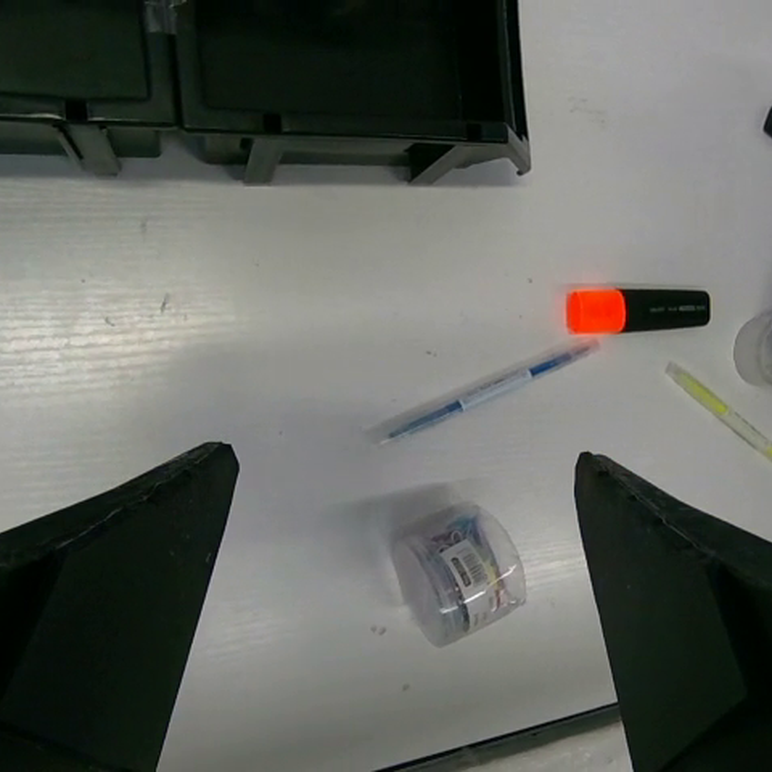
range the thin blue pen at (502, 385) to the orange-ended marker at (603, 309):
7.8 cm
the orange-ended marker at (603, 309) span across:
2.5 cm
